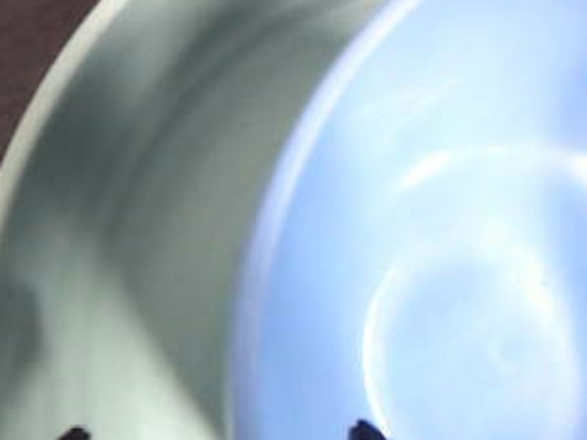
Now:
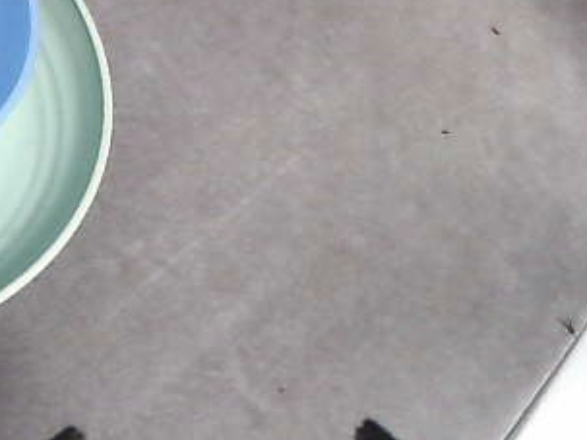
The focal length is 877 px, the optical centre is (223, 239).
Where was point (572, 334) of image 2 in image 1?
out of view
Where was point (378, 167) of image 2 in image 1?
out of view
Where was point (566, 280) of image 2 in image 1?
out of view
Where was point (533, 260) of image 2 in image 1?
out of view
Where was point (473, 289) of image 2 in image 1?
out of view
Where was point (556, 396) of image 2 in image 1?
out of view
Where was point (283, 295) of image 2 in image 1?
out of view
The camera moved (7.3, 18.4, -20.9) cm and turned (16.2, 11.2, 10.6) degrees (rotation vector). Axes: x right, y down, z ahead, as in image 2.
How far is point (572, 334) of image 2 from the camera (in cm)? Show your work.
In image 1: out of view, so can't triangulate
Depth ≈ 40.7 cm
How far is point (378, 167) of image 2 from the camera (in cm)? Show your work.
In image 1: out of view, so can't triangulate
Depth ≈ 39.8 cm
